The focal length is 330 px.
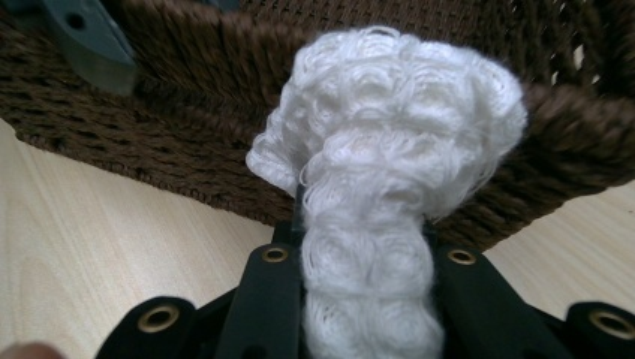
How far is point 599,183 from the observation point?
72 millimetres

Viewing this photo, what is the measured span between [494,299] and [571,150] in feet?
0.12

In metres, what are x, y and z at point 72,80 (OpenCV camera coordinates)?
(-0.094, -0.038, 0.124)

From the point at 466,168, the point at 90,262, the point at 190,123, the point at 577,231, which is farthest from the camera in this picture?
the point at 577,231

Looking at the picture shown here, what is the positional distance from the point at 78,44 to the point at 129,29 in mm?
22

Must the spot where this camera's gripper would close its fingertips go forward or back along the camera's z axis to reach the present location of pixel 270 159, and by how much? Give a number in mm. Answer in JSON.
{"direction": "back", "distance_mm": 23}

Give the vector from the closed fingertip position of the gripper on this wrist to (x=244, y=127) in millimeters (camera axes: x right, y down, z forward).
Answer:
(-34, -25, 2)

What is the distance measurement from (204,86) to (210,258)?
10.1cm

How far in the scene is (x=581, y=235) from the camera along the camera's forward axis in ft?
0.60

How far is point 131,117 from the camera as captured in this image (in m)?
0.13

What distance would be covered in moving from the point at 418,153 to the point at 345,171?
15mm

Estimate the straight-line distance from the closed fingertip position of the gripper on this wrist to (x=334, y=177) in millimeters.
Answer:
45

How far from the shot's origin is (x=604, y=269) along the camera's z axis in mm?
172

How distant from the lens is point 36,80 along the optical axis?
5.40 inches

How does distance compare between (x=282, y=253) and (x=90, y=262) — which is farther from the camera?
(x=90, y=262)

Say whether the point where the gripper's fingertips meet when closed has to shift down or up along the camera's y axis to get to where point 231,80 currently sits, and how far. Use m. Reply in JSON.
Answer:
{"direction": "up", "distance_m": 0.033}

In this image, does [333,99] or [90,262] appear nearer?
[333,99]

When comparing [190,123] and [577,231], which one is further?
[577,231]

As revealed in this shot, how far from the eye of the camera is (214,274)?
16.1 centimetres

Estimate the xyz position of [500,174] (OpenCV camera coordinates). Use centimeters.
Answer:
(5.1, -0.1, 9.0)

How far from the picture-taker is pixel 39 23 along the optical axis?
6.4 cm

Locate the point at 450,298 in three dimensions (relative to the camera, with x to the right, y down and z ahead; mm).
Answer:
(26, 23, 63)

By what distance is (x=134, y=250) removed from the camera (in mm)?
165

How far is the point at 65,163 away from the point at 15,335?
0.304ft

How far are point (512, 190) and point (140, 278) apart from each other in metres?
0.16

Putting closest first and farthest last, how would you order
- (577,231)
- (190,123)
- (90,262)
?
1. (190,123)
2. (90,262)
3. (577,231)

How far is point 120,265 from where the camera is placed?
161mm
